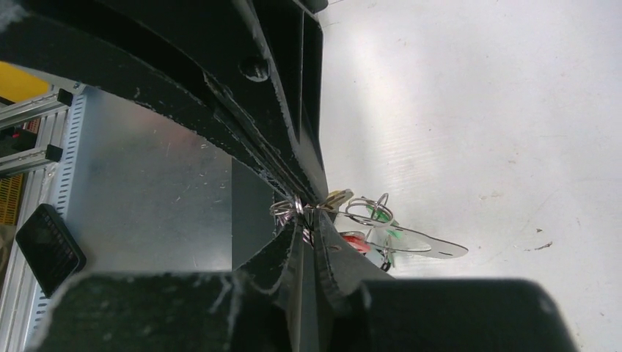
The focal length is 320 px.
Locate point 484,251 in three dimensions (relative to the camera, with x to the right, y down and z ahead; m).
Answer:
(0.185, 0.078, 0.336)

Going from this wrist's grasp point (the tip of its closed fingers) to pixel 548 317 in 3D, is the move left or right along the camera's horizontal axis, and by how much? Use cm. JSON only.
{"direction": "right", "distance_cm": 2.4}

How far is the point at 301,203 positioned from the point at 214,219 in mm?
341

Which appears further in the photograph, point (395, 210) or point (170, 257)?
point (170, 257)

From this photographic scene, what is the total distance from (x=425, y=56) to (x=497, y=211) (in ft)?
0.726

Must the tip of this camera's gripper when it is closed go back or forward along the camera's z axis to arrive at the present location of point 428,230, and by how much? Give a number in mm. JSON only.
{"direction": "forward", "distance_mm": 211}

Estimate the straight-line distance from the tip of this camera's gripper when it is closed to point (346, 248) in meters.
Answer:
0.054

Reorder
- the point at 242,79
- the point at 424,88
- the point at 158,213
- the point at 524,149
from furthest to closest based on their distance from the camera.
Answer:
the point at 158,213, the point at 424,88, the point at 524,149, the point at 242,79

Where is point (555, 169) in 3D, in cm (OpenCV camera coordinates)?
(26.2, -1.0, 33.7)

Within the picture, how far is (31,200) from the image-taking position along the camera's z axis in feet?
1.969

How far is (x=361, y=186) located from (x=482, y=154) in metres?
0.145

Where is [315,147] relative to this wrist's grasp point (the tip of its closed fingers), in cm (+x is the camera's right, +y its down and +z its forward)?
(0.3, -3.2, 0.0)

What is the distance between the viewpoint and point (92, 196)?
547 mm

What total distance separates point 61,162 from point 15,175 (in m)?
0.130

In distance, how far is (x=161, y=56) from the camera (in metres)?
0.075

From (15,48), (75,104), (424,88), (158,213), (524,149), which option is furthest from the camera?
(75,104)

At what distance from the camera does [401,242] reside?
366 mm

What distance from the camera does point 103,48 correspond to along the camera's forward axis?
67 mm

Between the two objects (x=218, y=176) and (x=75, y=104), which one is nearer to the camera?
(x=218, y=176)

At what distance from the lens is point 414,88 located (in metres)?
0.415

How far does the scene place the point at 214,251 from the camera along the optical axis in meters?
0.439

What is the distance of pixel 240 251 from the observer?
0.427 meters

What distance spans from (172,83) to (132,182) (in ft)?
1.697

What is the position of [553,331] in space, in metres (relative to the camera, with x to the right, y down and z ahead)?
(0.023, 0.014, 0.030)

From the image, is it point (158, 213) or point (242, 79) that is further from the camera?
point (158, 213)

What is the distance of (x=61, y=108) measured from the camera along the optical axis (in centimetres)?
64.5

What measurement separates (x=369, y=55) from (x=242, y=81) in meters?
0.409
